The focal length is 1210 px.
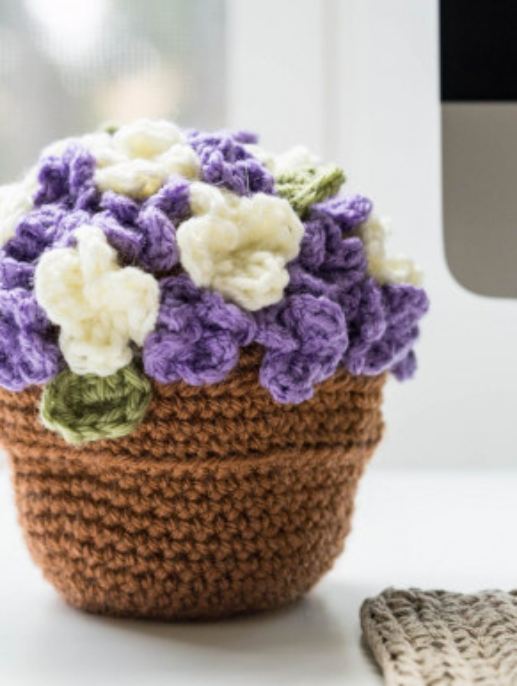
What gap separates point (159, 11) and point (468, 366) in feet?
1.12

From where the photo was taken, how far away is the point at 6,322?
1.36 ft

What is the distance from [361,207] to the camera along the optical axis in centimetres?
44

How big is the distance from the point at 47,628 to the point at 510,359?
47 centimetres

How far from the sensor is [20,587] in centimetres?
51

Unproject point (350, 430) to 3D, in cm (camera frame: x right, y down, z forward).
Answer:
(3, 3, 45)

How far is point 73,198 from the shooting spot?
1.41 ft

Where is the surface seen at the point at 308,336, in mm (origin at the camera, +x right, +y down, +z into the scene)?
(17, -2, 405)

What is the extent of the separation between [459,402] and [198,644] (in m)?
0.45

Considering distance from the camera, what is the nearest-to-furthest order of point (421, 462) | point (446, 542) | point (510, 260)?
point (510, 260), point (446, 542), point (421, 462)

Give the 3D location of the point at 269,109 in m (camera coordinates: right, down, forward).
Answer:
(0.01, -0.16, 0.84)

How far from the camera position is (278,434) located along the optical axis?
42 cm

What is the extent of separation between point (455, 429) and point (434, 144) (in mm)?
194

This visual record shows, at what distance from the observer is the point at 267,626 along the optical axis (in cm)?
45

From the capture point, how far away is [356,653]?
413 mm

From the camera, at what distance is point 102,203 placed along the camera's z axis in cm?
42

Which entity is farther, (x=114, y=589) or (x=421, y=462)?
(x=421, y=462)

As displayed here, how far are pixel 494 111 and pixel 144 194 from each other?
14 centimetres

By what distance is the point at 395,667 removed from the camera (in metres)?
0.37

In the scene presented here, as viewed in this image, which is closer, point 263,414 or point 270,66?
point 263,414

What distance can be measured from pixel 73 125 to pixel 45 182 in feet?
1.56

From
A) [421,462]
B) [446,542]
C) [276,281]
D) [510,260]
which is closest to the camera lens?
[276,281]

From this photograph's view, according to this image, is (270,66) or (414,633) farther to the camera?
(270,66)
